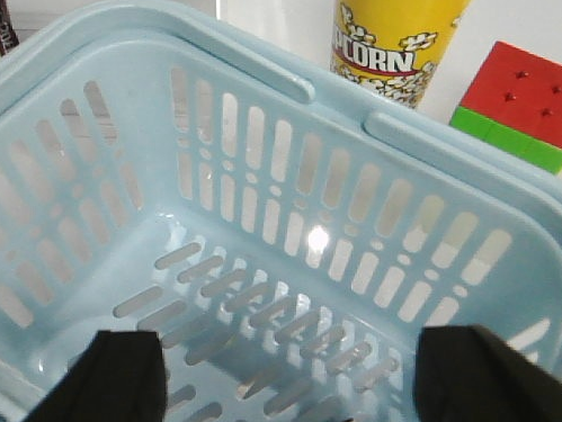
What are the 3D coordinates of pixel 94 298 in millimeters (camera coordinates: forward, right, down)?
(406, -137, 64)

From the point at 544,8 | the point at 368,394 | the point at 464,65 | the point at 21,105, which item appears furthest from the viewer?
the point at 544,8

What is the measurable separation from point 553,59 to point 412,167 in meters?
0.399

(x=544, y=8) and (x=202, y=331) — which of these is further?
(x=544, y=8)

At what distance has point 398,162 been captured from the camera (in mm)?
290

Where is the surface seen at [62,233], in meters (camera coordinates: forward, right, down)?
(0.362, -0.142, 0.015)

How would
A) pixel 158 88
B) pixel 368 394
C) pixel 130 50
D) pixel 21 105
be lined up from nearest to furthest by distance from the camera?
pixel 21 105 → pixel 130 50 → pixel 158 88 → pixel 368 394

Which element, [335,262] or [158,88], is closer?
[158,88]

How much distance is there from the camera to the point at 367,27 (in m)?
0.423

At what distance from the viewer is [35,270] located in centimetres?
35.3

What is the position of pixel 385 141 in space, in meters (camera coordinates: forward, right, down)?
(0.288, 0.054, -0.036)

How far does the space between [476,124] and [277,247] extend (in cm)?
17.7

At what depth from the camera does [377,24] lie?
41.4 cm

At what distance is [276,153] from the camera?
1.116ft

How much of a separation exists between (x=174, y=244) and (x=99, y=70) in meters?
0.159

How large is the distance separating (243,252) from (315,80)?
0.180 meters

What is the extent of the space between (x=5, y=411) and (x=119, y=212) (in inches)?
8.74

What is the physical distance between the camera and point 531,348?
0.859ft

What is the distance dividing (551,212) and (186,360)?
0.253 meters

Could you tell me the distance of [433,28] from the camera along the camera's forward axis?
16.32 inches

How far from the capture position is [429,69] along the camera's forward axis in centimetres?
46.3

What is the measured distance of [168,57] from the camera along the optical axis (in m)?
0.327

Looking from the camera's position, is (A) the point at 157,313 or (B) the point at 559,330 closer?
(B) the point at 559,330
